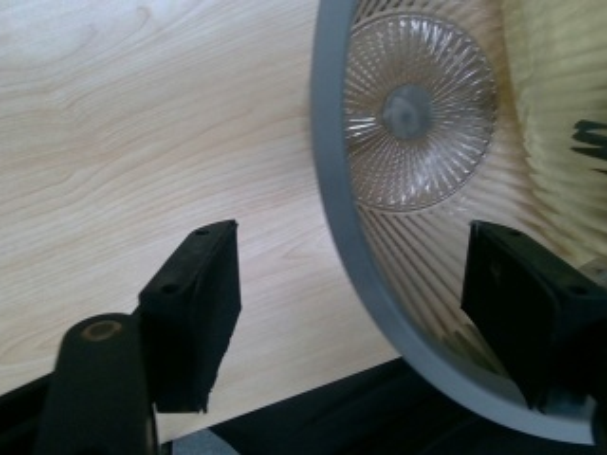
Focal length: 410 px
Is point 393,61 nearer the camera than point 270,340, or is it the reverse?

point 393,61

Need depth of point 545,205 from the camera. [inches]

14.2 in

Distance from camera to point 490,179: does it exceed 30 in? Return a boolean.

false

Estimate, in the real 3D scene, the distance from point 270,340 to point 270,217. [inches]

4.8 in

